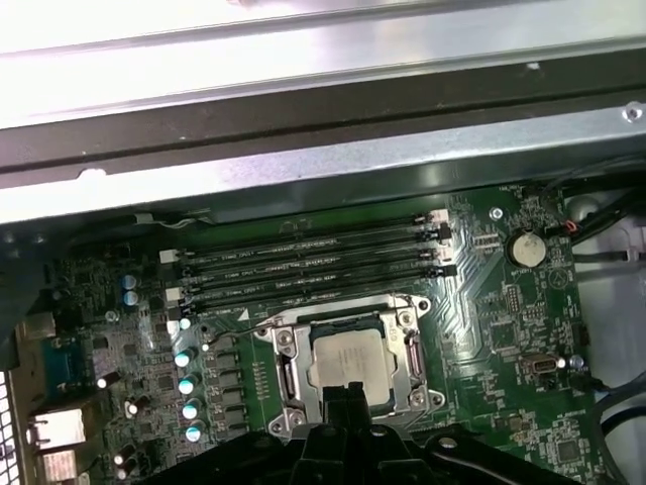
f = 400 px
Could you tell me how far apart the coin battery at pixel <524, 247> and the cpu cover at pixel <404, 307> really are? 7.9 centimetres
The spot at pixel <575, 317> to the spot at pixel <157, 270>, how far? I'd say 24.7 centimetres.
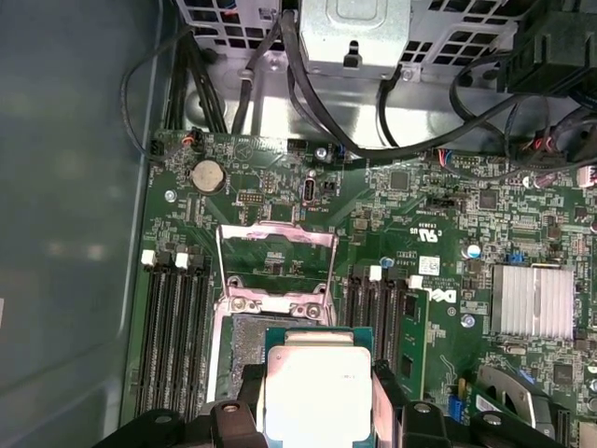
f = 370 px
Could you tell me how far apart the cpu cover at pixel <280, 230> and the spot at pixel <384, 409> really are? 13.1 centimetres
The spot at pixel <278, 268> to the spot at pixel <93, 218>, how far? I'd say 10.7 centimetres.
